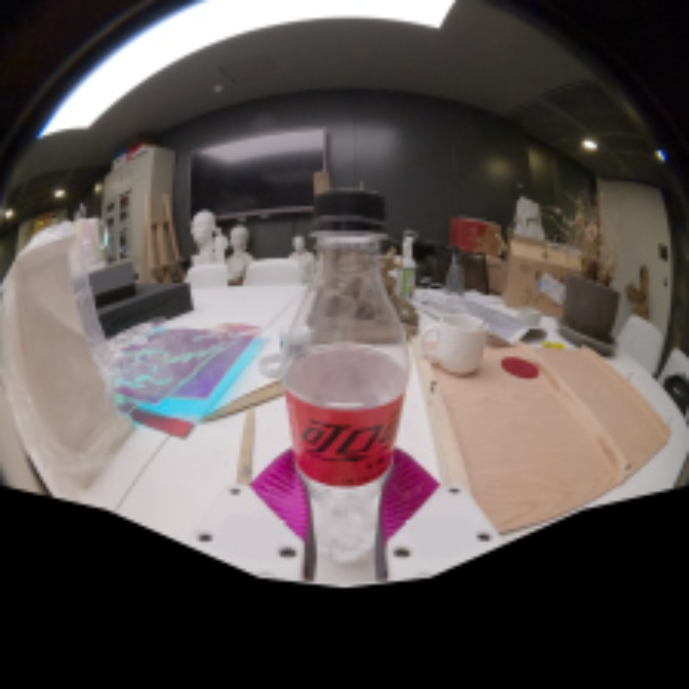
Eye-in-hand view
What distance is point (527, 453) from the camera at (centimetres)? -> 25.3
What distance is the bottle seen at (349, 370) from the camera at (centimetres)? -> 8.1
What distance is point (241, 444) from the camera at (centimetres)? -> 28.5
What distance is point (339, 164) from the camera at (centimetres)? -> 212.3
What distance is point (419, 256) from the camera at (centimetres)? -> 230.1
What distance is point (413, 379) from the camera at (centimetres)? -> 43.5
